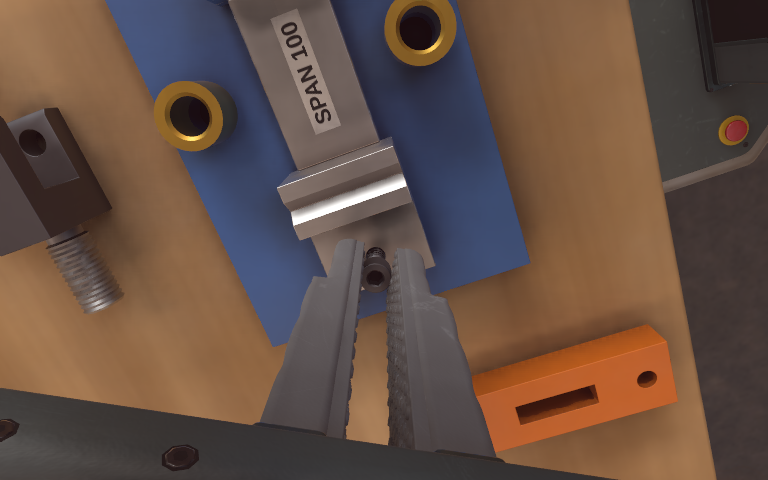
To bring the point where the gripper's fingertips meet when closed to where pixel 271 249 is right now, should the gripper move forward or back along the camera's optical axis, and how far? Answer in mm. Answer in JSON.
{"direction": "forward", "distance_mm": 35}

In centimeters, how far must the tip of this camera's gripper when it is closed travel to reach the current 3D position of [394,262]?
1.4

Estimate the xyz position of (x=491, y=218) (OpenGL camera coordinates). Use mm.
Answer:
(52, 10, -238)

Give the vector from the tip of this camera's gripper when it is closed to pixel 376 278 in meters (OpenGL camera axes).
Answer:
(0.000, -0.003, 0.002)

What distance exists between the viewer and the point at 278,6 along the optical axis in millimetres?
202

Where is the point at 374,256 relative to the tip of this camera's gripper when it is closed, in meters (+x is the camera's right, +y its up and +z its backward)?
(-0.001, 0.006, -0.007)

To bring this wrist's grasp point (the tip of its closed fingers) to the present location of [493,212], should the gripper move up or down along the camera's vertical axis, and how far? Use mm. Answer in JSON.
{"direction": "up", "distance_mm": 26}

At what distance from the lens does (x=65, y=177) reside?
239 millimetres

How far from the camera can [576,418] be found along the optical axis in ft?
0.90

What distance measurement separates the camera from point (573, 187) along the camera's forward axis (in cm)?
25.5

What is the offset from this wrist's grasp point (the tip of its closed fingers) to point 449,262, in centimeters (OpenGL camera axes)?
(3.6, 0.2, -3.7)

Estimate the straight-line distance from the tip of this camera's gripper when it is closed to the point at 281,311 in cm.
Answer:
7.1

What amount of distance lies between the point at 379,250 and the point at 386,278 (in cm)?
2.5

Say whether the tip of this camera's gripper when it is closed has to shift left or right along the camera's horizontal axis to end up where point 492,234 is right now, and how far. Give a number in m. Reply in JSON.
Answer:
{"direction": "right", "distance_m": 0.056}

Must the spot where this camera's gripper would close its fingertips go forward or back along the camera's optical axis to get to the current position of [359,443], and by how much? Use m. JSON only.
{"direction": "back", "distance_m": 0.133}

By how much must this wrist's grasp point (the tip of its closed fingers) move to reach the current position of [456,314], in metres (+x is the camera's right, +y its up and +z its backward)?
(0.044, -0.029, -0.069)

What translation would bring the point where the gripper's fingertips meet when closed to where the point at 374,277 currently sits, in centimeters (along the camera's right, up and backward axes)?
(-0.1, -0.3, 0.3)

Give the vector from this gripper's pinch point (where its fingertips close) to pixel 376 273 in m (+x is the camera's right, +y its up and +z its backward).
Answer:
(0.000, -0.001, 0.003)
